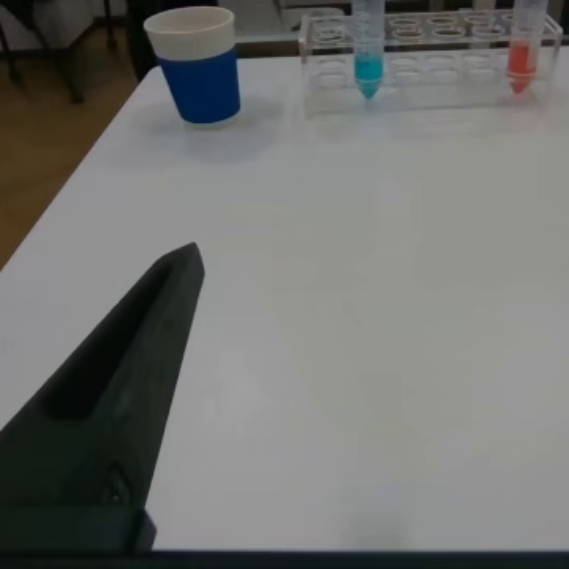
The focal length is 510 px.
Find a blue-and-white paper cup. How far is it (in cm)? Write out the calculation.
Pixel: (201, 94)
Edges: (161, 68), (236, 62)
Span in the image = sqrt((236 - 161)**2 + (68 - 62)**2) = 75 px
Actual span ~ 6.4 cm
Distance from the camera = focal length * actual span / span in the image = 510 * 6.4 / 75 = 43.5 cm
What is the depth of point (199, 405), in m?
0.27
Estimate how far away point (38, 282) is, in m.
0.34
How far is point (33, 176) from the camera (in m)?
1.83
